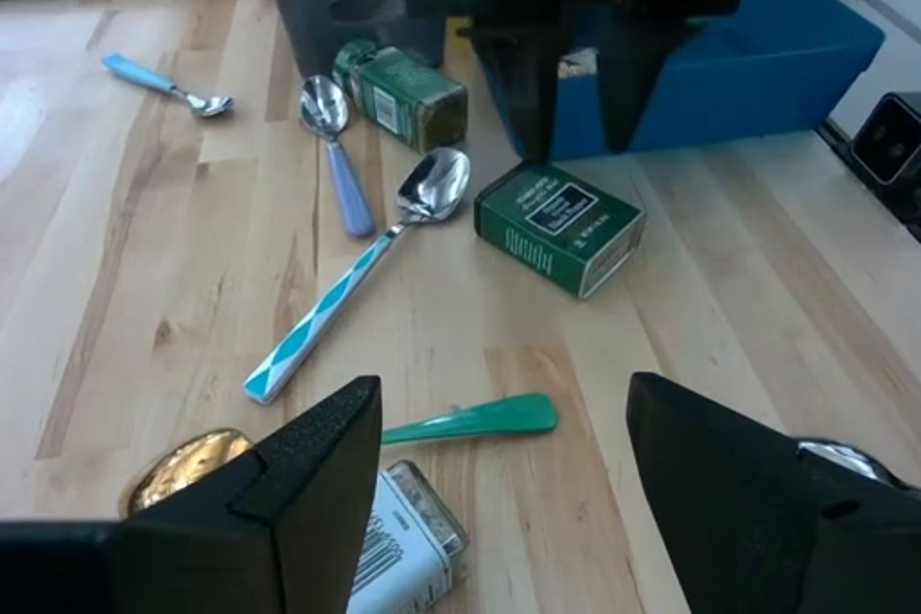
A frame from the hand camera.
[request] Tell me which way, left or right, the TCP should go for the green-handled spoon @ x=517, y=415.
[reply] Right.
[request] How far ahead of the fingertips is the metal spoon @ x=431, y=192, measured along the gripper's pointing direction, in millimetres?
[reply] 268 mm.
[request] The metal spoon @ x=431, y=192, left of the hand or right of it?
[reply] Left.
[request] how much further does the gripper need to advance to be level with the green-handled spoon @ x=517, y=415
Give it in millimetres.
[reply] 140 mm.
